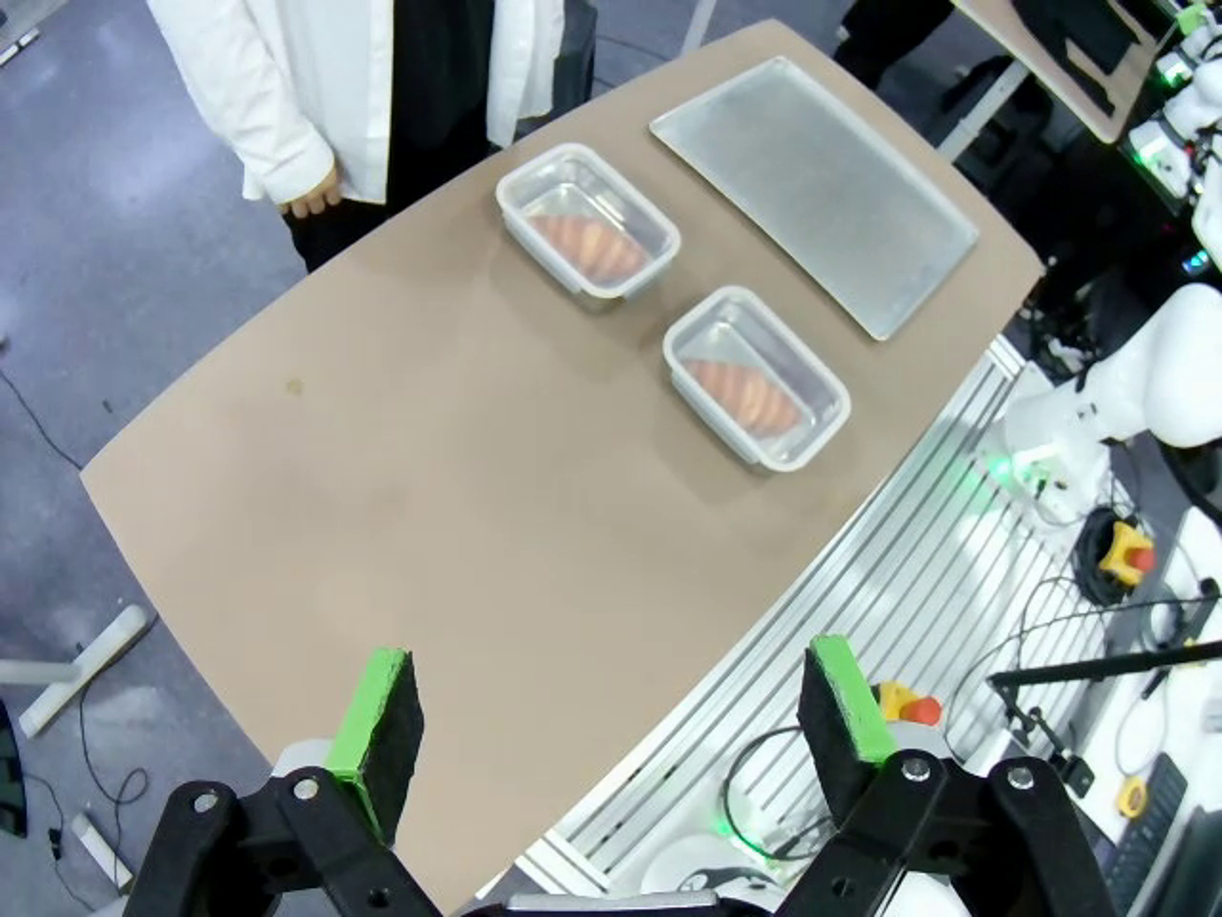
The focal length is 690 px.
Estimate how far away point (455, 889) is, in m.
0.558
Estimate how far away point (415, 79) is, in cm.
67.7
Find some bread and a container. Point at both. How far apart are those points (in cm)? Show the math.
Bread: at (766, 411), depth ~ 72.9 cm
Container: at (745, 371), depth ~ 74.2 cm
Difference in the image plane ~ 4.9 cm
Depth difference = 74.2 - 72.9 = 1.3 cm
Straight-line distance = sqrt(difference in the image plane**2 + depth difference**2) = sqrt(4.9**2 + 1.3**2) = 5.1 cm
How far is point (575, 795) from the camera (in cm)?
60.3
